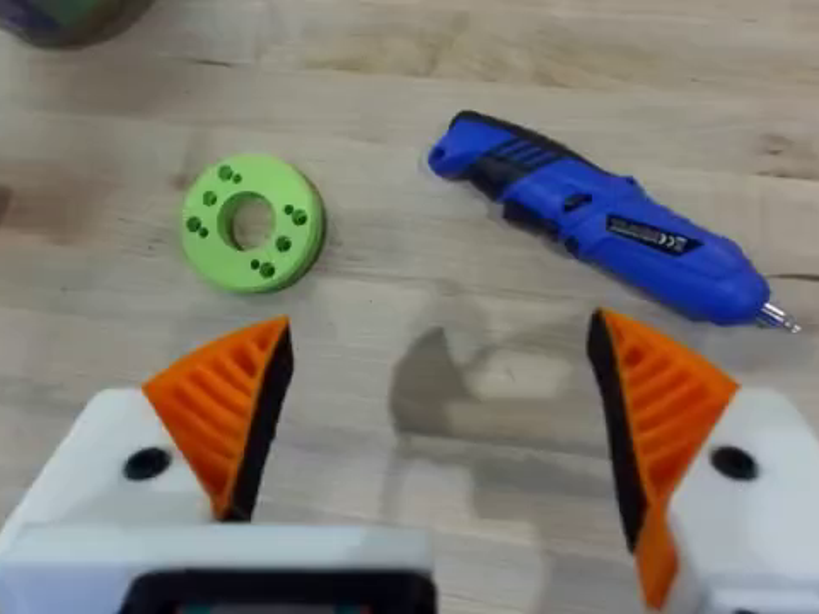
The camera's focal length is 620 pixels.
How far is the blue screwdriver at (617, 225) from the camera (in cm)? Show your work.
Actual span: about 23.4 cm
Endpoints: (446, 130), (796, 324)
Span in pixels = sqrt((796 - 446)^2 + (324 - 130)^2) = 400 px
Depth = focal length * actual span / span in pixels = 620 * 23.4 / 400 = 36.3 cm
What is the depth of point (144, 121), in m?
0.425
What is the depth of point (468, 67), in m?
0.401
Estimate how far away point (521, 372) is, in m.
0.381
